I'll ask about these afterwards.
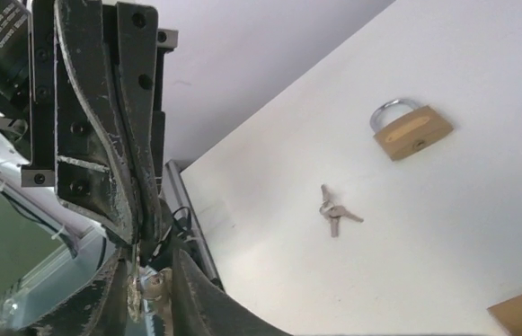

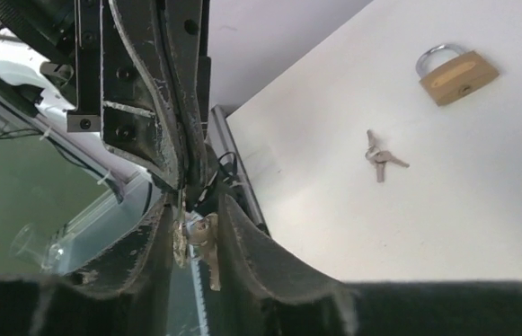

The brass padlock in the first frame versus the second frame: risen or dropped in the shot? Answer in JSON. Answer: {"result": "dropped"}
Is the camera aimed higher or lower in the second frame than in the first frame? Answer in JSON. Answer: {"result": "lower"}
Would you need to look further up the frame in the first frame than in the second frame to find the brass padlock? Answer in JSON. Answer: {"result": "no"}
